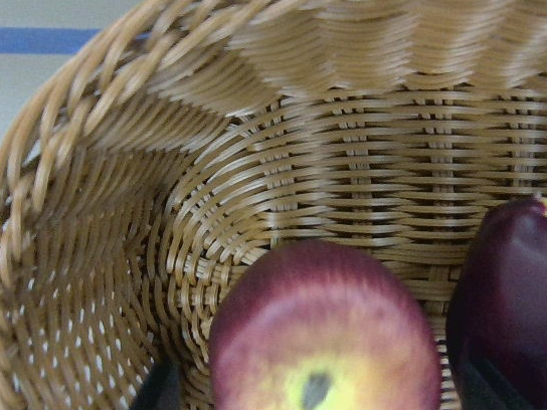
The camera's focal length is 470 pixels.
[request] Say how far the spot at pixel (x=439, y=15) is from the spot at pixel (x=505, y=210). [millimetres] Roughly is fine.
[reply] I'd say 59 mm.
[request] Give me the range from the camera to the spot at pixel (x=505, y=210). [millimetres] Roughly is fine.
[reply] Approximately 136 mm.
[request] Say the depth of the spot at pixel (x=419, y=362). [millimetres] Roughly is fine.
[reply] The spot at pixel (x=419, y=362) sits about 130 mm away.
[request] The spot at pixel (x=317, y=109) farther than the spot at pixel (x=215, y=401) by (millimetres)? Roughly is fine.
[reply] Depth difference is 37 mm.
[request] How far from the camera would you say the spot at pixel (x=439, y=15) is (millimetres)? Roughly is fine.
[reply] That's 128 mm.
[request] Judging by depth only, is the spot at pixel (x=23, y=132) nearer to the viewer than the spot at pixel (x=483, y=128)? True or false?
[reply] True
